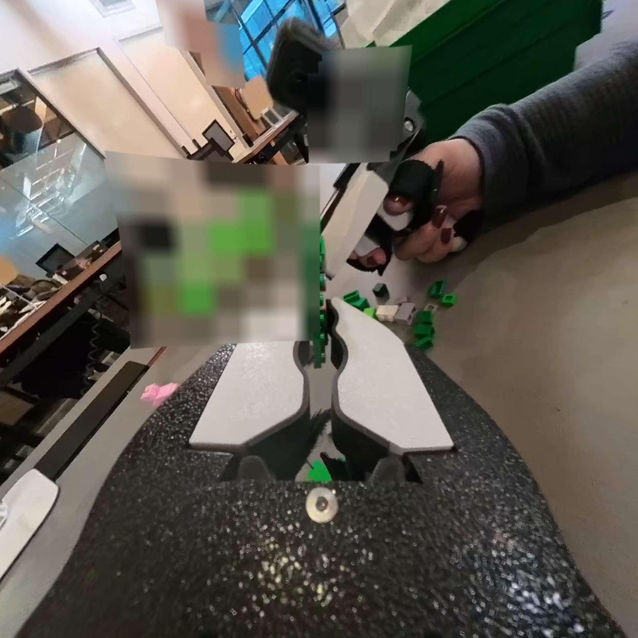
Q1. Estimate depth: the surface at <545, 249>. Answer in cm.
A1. 17.8 cm

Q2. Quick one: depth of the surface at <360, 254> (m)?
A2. 0.188 m

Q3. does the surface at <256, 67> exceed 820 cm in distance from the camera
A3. no

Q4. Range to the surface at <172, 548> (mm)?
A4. 44 mm

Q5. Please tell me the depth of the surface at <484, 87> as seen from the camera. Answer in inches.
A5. 12.9 in

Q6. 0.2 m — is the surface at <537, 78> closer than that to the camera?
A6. no

